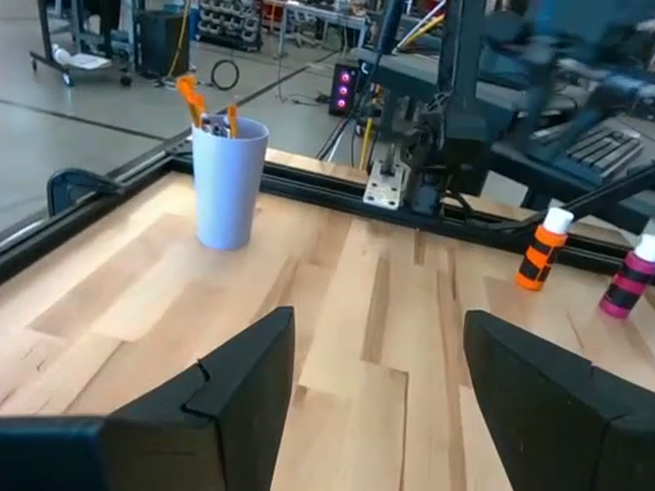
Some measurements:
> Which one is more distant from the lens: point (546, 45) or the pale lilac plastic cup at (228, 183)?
The pale lilac plastic cup at (228, 183) is deeper.
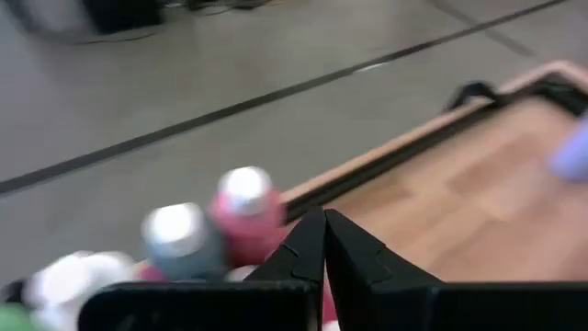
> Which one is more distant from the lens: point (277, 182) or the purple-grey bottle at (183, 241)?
Point (277, 182) is deeper.
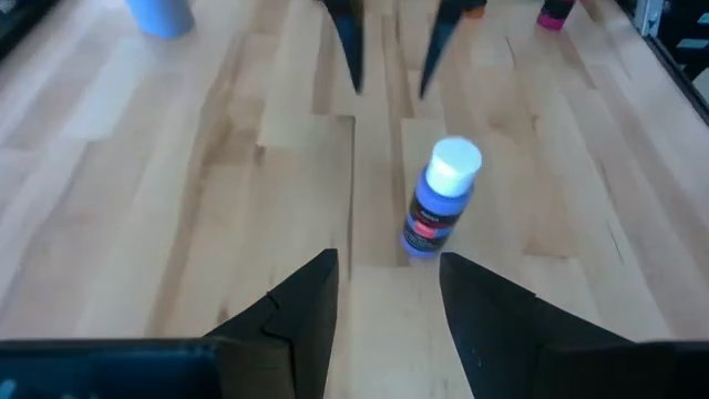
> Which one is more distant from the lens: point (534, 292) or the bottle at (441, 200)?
Point (534, 292) is deeper.
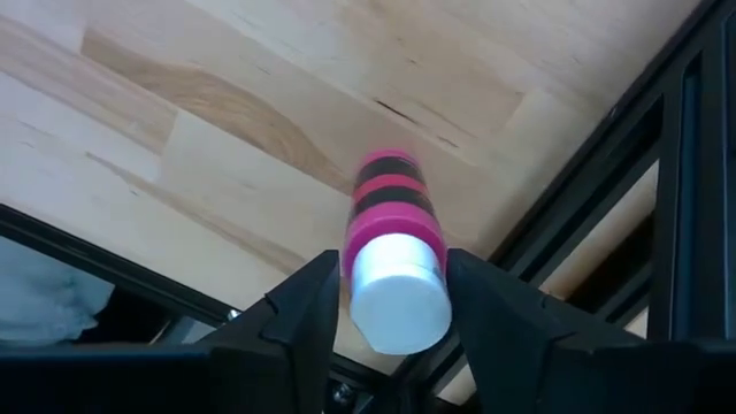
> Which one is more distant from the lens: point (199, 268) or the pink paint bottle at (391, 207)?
Point (199, 268) is deeper.
